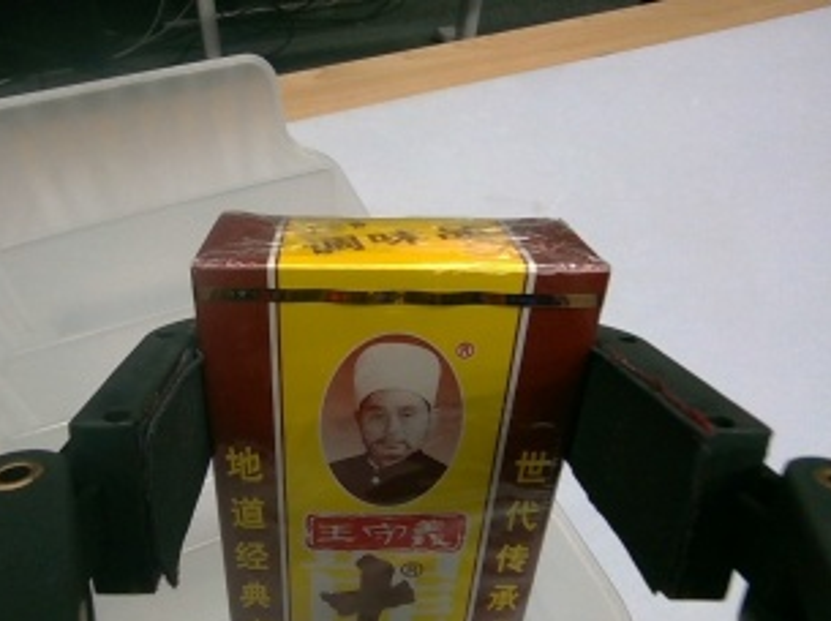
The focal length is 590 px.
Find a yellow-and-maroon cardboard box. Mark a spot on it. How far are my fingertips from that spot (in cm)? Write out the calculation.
Where the fingertips would meet: at (380, 366), depth ≈ 11.4 cm
Yellow-and-maroon cardboard box: at (396, 330), depth ≈ 8.3 cm
Ahead = object depth − fingertip depth = 8.3 − 11.4 = -3.1 cm
Right of the fingertips ≈ 0.0 cm
Down from the fingertips ≈ -0.7 cm
Straight-line distance = √(ahead² + right² + down²) = √((-3.1)² + 0.0² + (-0.7)²) = 3.2 cm
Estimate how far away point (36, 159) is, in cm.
21.8
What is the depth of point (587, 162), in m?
0.333
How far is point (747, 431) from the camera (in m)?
0.065
